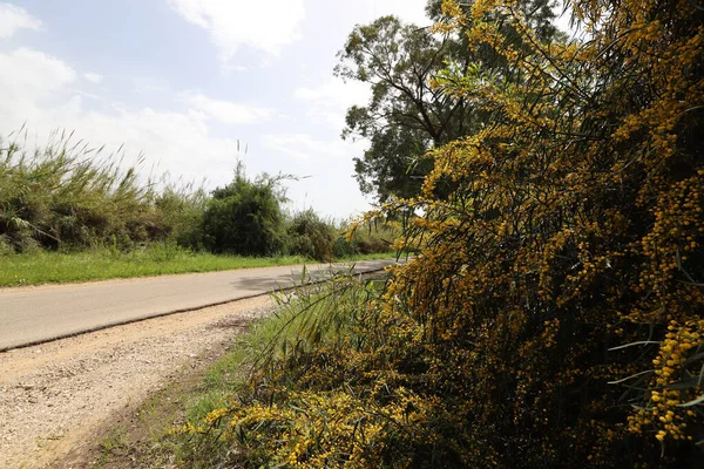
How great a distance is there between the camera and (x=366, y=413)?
2047 mm

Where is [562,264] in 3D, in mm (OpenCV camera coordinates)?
(877, 125, 1709)

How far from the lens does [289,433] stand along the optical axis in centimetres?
227

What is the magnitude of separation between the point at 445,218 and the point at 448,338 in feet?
1.91

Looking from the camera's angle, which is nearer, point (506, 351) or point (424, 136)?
point (506, 351)

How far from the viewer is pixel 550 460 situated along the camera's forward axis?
1705 millimetres

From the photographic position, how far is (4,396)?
348 cm

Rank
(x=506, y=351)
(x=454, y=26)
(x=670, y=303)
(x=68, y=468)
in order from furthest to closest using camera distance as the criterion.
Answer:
1. (x=68, y=468)
2. (x=454, y=26)
3. (x=506, y=351)
4. (x=670, y=303)

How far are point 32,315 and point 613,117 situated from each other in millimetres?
7074

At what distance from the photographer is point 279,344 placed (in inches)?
161

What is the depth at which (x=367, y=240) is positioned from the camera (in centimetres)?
2094

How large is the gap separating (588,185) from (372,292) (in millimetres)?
1809

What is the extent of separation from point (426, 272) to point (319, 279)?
2668 mm

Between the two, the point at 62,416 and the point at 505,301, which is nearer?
the point at 505,301

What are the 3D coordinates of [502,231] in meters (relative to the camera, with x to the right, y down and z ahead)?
(0.68, -0.01, 1.85)

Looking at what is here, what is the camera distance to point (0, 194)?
10.5 metres

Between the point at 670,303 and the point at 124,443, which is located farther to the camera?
the point at 124,443

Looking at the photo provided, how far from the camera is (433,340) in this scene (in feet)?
7.32

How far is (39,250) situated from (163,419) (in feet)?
32.4

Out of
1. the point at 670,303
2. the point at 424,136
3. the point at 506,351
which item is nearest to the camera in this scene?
the point at 670,303

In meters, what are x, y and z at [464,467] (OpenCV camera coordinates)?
(0.52, 1.08, 1.89)

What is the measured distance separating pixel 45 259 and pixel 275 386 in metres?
9.69

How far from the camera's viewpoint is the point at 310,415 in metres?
2.26
